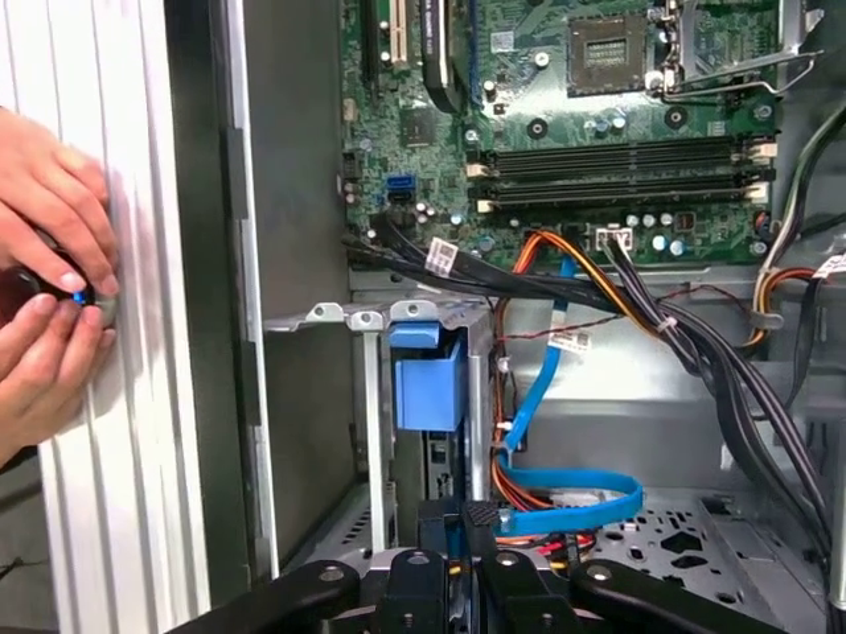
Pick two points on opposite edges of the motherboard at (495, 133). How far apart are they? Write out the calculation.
Actual span ≈ 24.5 cm
Opposite edges: (344, 133), (776, 133)
Span in pixels = 776 - 344 = 432 px
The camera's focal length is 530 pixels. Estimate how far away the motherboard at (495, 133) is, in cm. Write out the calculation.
Depth = focal length * actual span / span in pixels = 530 * 24.5 / 432 = 30.1 cm
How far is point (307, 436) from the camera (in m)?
0.271
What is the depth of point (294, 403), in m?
0.256
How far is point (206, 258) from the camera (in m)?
0.187
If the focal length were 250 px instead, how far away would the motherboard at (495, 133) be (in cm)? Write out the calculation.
Depth = focal length * actual span / span in pixels = 250 * 24.5 / 432 = 14.2 cm
